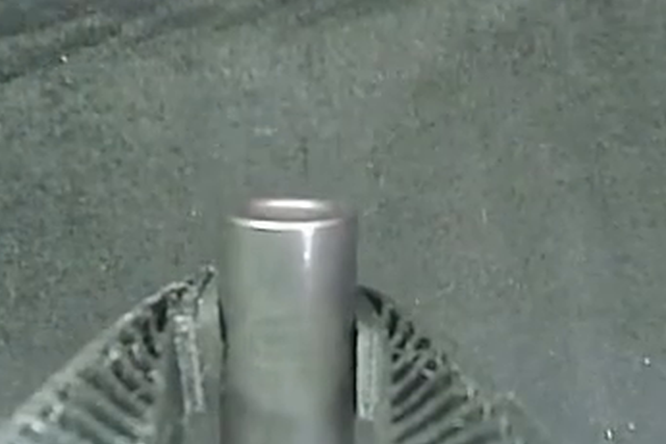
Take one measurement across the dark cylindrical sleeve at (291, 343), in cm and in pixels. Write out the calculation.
Physical size ≈ 1.8 cm
Edge pixels: (226, 343), (355, 343)
Size in the image = 355 - 226 = 129 px
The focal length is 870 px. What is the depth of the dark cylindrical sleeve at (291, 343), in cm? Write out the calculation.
Distance from the camera = focal length * physical size / size in the image = 870 * 1.8 / 129 = 12.1 cm
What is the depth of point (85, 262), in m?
0.196
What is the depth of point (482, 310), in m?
0.193
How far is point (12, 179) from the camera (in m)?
0.194
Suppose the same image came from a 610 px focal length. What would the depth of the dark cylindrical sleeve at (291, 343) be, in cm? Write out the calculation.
Distance from the camera = focal length * physical size / size in the image = 610 * 1.8 / 129 = 8.5 cm
